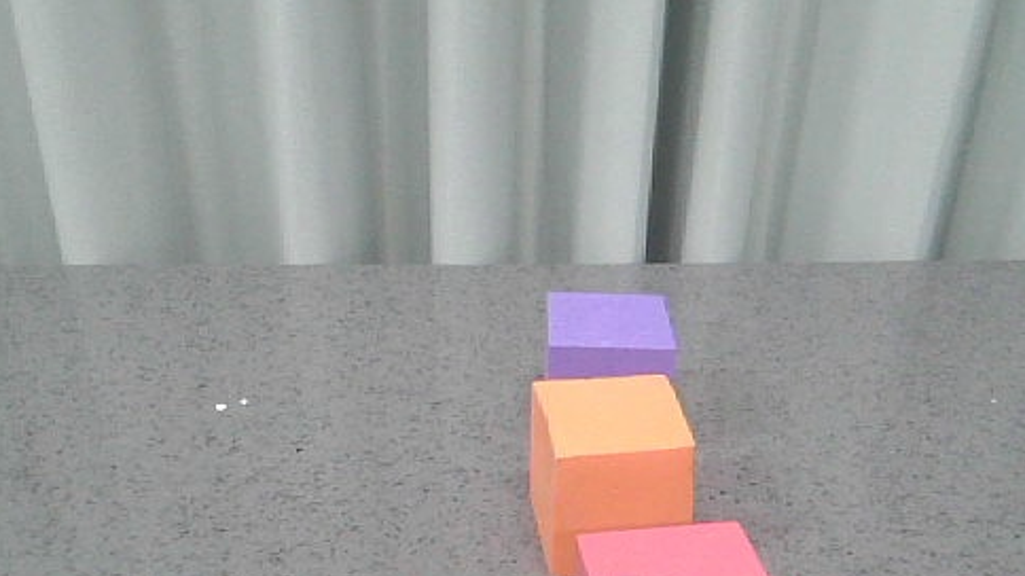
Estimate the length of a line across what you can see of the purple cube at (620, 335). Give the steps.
Physical size: about 6.0 cm
Opposite edges: (549, 335), (674, 335)
Apparent size = 674 - 549 = 125 px
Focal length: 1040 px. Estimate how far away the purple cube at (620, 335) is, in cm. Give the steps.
Depth = focal length * physical size / apparent size = 1040 * 6.0 / 125 = 49.9 cm
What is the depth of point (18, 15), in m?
0.582
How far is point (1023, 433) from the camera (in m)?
0.549
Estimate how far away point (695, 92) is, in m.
0.685
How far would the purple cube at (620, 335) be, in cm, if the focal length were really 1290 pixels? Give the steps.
Depth = focal length * physical size / apparent size = 1290 * 6.0 / 125 = 61.9 cm
